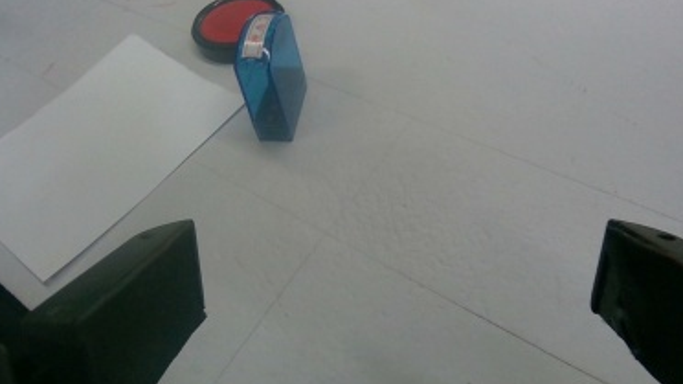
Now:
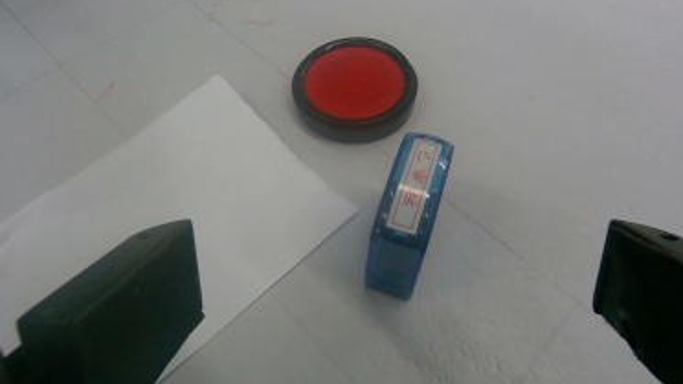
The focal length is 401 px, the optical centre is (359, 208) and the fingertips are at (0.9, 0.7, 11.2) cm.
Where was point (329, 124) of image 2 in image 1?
[221, 49]
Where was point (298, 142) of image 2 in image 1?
[201, 68]
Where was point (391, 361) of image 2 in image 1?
[283, 177]
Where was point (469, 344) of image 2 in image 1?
[337, 156]
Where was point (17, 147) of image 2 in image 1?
out of view
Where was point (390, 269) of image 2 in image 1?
[262, 103]
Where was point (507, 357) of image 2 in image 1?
[365, 158]
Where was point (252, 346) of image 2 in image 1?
[179, 192]
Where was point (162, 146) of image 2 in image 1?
[94, 86]
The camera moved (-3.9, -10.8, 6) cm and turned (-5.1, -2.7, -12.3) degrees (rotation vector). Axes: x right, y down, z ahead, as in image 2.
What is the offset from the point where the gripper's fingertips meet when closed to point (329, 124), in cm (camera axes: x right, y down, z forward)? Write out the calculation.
Match in image 1: (221, 49)
Lens distortion: small
With the camera's turn undone = (221, 49) rotated by (5.1, 2.7, 12.3) degrees = (278, -16)
Shift in y = -16 - 124 = -140 px
Pixels from centre = -16 - 208 = -224 px
Depth = (focal length * move down - pixels from centre * move ahead) / shift = (401 * (-10.8) - (-224) * 6) / (-140) = (-4330.8 - (-1344)) / (-140) = -2986.8 / (-140) = 21.3 cm
Right of the camera = (x - centre x) * depth / focal length = (329 - 359) * 21.3 / 401 = -1.6 cm
Down from the camera = (y - centre y) * depth / focal length = (124 - 208) * 21.3 / 401 = -4.5 cm
Offset = (right, down, depth) - fingertips = (-1.6, -4.5, 21.3) - (0.9, 0.7, 11.2) = (-2.5, -5.2, 10.1) cm
Would the fingertips close on that exact spot? no
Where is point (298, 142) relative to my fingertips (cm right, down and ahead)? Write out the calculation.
Match in image 1: (201, 68)
Lens distortion: small
With the camera's turn undone = (201, 68) rotated by (5.1, 2.7, 12.3) degrees = (254, 0)
Shift in y = 0 - 142 = -142 px
Pixels from centre = 0 - 208 = -208 px
Depth = (focal length * move down - pixels from centre * move ahead) / shift = (401 * (-10.8) - (-208) * 6) / (-142) = (-4330.8 - (-1248)) / (-142) = -3082.8 / (-142) = 21.7 cm
Right of the camera = (x - centre x) * depth / focal length = (298 - 359) * 21.7 / 401 = -3.3 cm
Down from the camera = (y - centre y) * depth / focal length = (142 - 208) * 21.7 / 401 = -3.6 cm
Offset = (right, down, depth) - fingertips = (-3.3, -3.6, 21.7) - (0.9, 0.7, 11.2) = (-4.2, -4.3, 10.5) cm
Would the fingertips close on that exact spot? no
